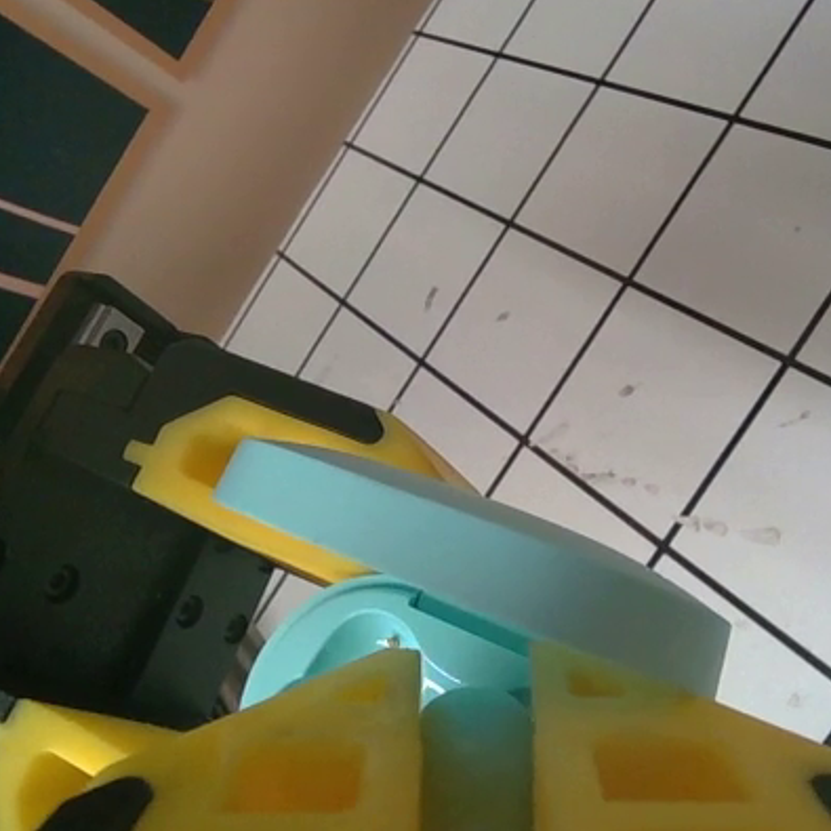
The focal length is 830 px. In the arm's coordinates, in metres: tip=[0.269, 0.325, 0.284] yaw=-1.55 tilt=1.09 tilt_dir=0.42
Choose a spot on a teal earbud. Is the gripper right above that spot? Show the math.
Teal earbud: at (476, 789)
Going straight down, the gripper lands at: (479, 692)
Gap right in the picture ≈ 0.009 m
Gap up in the picture ≈ -0.010 m
Picture right, in the arm's axes = (cos(yaw), sin(yaw)) = (cos(-1.55), sin(-1.55)) = (0.021, -1.000)
Picture up, in the arm's axes = (-sin(yaw), cos(yaw)) = (1.000, 0.021)
Move = gap right × picture right + gap up × picture up = 0.009 × (0.021, -1.000) + (-0.010) × (1.000, 0.021) = (-0.010, -0.009) m
New position = tip + move = (0.269, 0.325) + (-0.010, -0.009) = (0.259, 0.316) m
Distance to move = √((-0.010)² + (-0.009)²) = 0.013 m
Lined up (within 0.02 m)? 0.013 < 0.02, so yes
